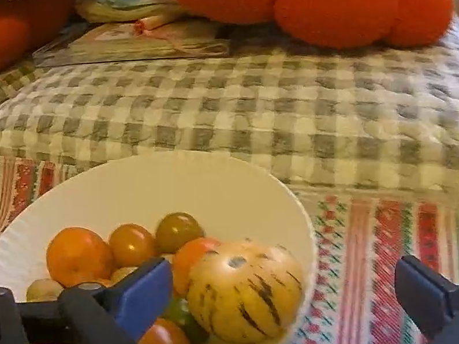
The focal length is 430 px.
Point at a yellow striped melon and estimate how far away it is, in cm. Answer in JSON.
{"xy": [246, 288], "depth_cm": 17.3}
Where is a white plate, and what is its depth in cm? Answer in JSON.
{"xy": [236, 199], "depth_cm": 28.2}
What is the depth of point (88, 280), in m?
0.224
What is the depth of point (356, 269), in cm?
26.2
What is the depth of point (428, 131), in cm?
29.9
